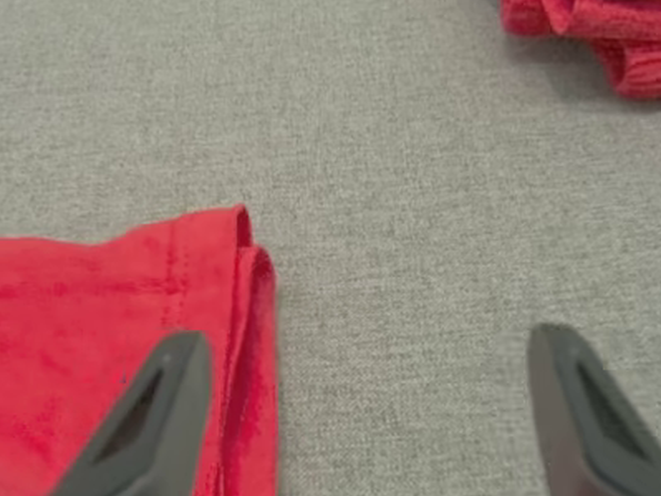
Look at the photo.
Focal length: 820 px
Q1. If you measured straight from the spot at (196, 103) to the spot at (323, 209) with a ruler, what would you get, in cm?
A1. 6.9 centimeters

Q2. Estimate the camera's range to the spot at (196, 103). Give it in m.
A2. 0.269 meters

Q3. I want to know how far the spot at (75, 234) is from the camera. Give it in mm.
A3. 227 millimeters

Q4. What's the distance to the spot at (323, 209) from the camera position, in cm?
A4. 22.8 centimeters

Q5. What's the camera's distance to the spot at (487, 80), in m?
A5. 0.268 meters

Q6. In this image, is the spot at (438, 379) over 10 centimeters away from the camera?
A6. yes

